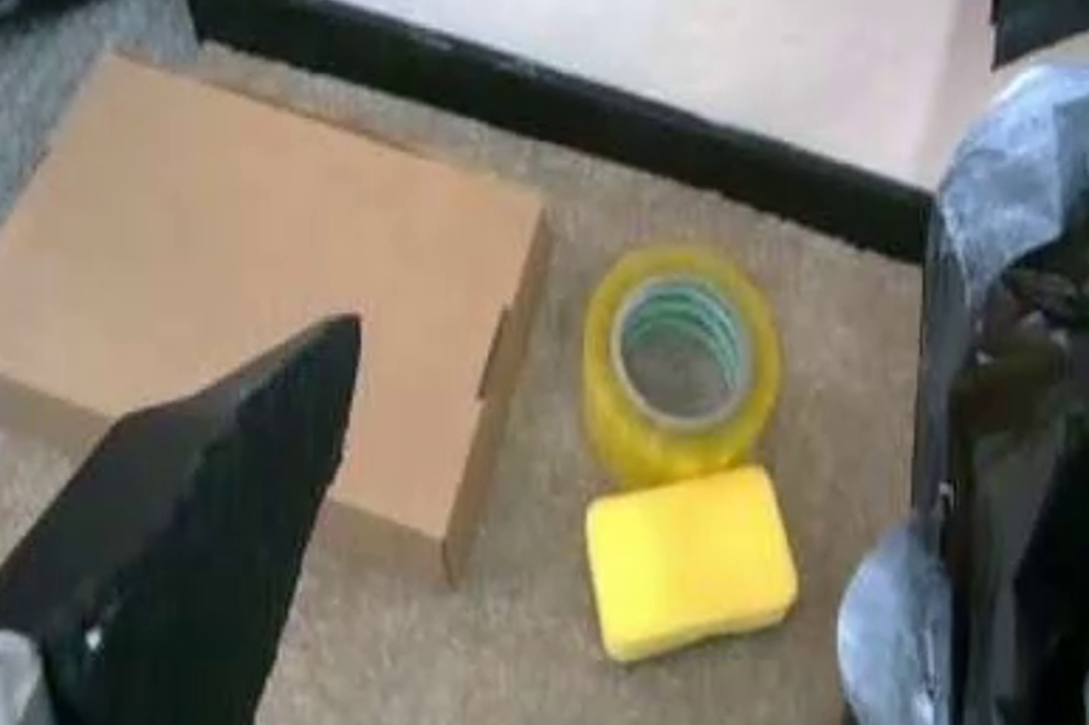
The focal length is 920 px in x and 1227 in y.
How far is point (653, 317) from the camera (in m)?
0.580
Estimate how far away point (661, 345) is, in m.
0.586
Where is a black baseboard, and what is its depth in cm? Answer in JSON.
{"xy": [246, 12], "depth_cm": 65.6}
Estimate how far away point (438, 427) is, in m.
0.497
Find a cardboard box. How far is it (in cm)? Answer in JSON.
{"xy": [198, 218], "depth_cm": 53.4}
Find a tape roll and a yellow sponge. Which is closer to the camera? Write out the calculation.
Tape roll: pixel (681, 337), depth ~ 58.8 cm
Yellow sponge: pixel (692, 562), depth ~ 52.0 cm
Compare the depths: 52.0 < 58.8
Closer to the camera: yellow sponge
